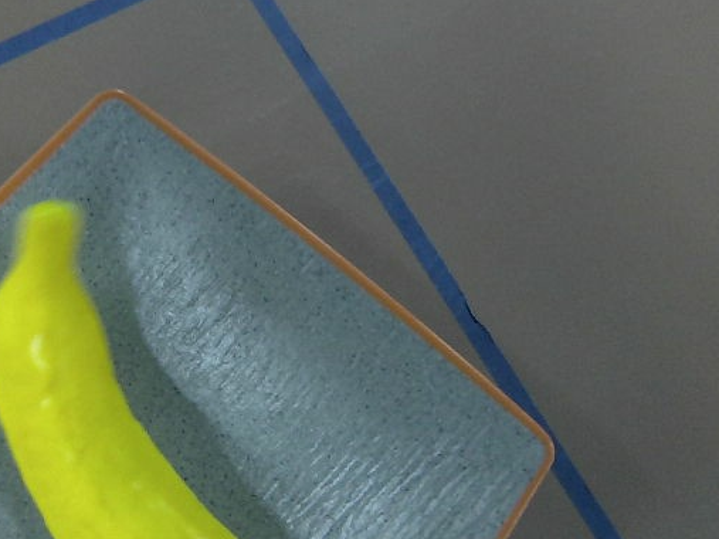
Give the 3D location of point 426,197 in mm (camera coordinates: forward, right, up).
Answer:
(318, 32, 35)

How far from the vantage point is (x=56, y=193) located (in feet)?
0.747

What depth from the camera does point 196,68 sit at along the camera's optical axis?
0.306m

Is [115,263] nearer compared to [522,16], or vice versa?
[115,263]

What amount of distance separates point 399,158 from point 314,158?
4.2 centimetres

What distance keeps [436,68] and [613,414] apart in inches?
7.38

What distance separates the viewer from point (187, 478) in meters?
0.243

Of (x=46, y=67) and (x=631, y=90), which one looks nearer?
(x=46, y=67)

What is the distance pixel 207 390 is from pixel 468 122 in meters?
0.182

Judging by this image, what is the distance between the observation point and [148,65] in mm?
301

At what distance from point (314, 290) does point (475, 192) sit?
4.56 inches

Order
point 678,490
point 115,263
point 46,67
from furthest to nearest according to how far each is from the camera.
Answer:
point 678,490 > point 46,67 > point 115,263

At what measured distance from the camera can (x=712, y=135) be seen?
0.356 metres

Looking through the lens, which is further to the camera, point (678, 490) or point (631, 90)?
point (631, 90)

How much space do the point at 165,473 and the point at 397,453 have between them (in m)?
0.083

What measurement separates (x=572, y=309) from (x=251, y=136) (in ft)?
0.570

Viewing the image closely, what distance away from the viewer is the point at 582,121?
0.342m

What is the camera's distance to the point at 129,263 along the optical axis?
0.785 feet

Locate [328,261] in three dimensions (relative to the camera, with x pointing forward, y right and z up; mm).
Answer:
(245, -12, 3)

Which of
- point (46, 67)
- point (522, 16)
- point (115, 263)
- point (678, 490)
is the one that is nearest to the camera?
point (115, 263)

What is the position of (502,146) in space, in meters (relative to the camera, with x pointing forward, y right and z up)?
(0.330, 0.071, 0.061)

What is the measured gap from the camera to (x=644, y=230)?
0.338 m

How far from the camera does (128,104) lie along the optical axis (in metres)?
0.230
